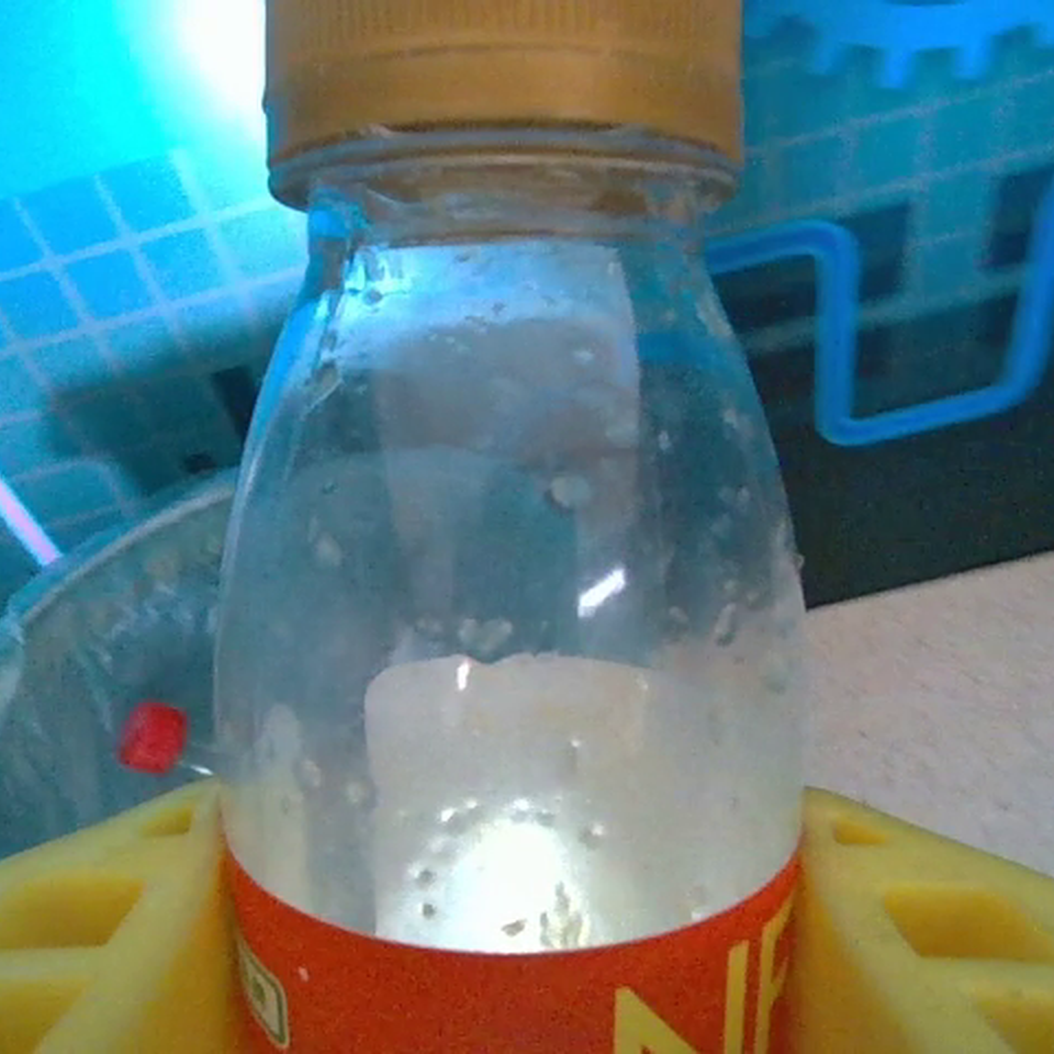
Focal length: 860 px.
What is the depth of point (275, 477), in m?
0.07
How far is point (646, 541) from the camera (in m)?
0.07
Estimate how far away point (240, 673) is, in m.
0.07
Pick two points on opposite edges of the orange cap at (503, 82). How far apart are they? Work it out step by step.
Actual size ≈ 4.2 cm
Edge pixels: (268, 82), (738, 82)
Size in the image = 738 - 268 = 470 px
